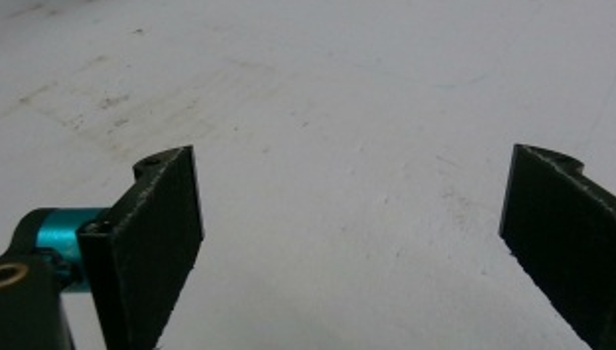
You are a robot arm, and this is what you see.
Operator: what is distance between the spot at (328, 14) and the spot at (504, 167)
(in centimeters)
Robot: 22.4 centimetres
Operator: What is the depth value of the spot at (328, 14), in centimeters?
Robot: 38.2 centimetres
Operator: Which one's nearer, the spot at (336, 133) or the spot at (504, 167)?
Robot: the spot at (504, 167)
